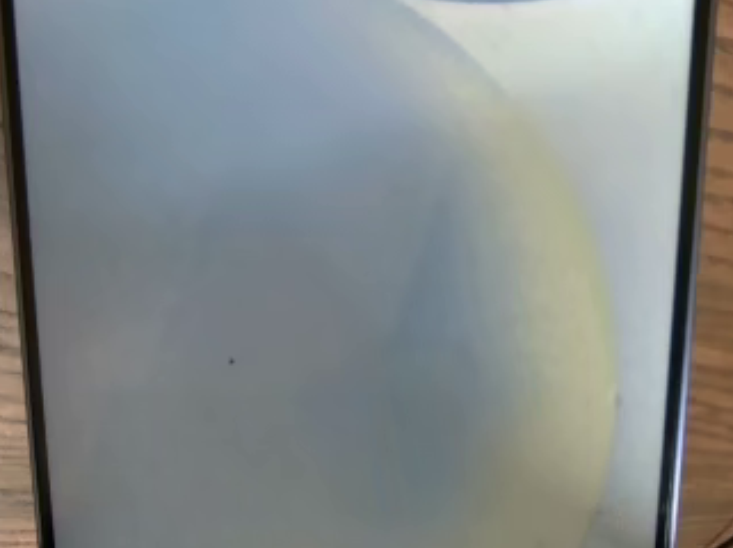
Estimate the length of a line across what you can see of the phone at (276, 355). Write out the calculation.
Actual size ≈ 7.2 cm
Endpoints: (26, 355), (686, 355)
Size in pixels = 686 - 26 = 660 px
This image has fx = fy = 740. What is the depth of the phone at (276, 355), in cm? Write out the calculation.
Distance = focal length * actual size / size in pixels = 740 * 7.2 / 660 = 8.1 cm
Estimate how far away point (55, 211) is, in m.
0.074
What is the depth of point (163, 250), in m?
0.076
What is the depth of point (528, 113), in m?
0.075
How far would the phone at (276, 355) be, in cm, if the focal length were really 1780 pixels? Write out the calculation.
Distance = focal length * actual size / size in pixels = 1780 * 7.2 / 660 = 19.4 cm
